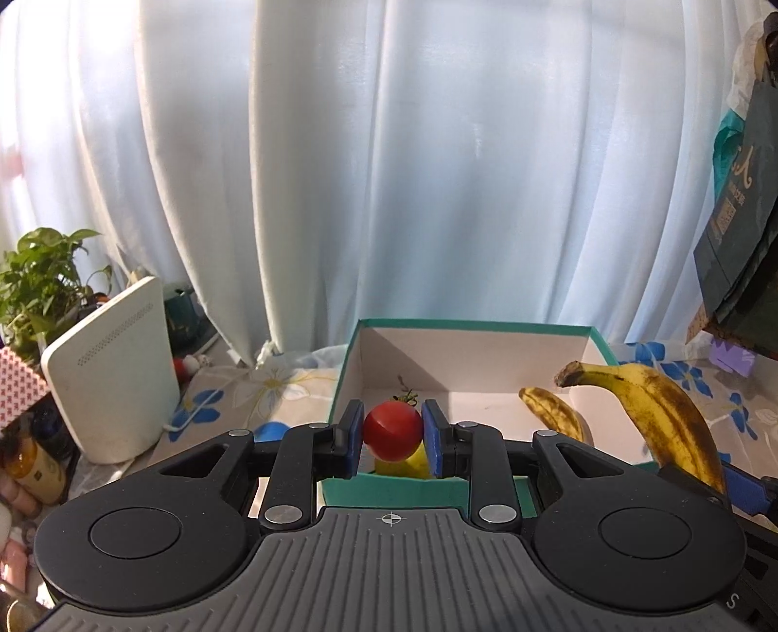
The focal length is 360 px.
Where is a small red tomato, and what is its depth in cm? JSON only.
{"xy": [393, 430], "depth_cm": 13.1}
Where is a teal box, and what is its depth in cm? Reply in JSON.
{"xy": [471, 367], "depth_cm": 43.6}
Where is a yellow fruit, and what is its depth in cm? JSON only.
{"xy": [668, 420], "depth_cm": 14.3}
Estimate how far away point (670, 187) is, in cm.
40.8
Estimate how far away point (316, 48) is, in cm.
34.6
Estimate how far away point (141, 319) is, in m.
0.362
